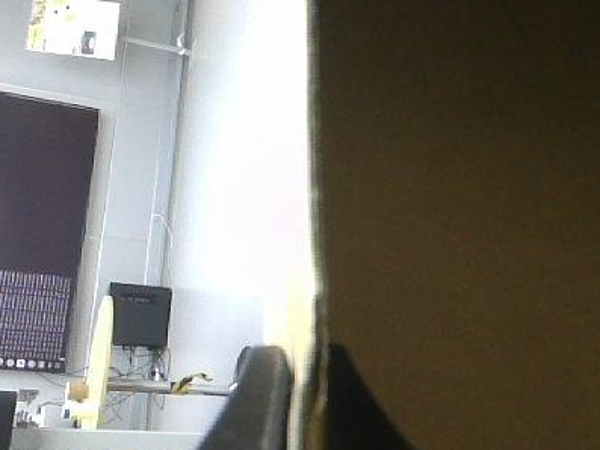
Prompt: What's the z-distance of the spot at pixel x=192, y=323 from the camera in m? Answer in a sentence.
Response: The camera is 4.18 m from the spot at pixel x=192, y=323.

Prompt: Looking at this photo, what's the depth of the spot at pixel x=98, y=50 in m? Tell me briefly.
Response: Approximately 4.85 m.

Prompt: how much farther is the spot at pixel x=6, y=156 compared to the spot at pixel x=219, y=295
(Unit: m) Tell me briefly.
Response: 0.77 m behind.

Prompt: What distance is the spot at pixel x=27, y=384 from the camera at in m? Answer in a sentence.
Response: The spot at pixel x=27, y=384 sits about 4.39 m away.

